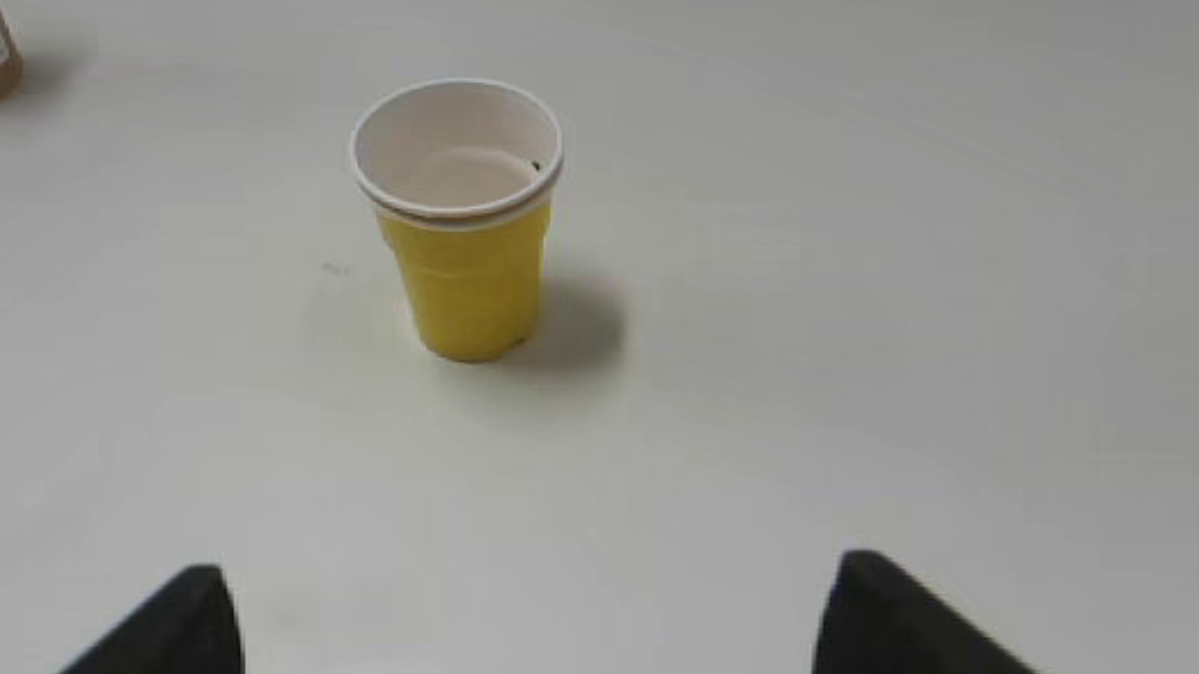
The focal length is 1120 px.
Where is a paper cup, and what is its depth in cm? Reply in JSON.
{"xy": [464, 221], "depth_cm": 35.0}
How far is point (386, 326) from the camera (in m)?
0.43
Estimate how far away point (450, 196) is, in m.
0.40
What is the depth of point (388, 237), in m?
0.37
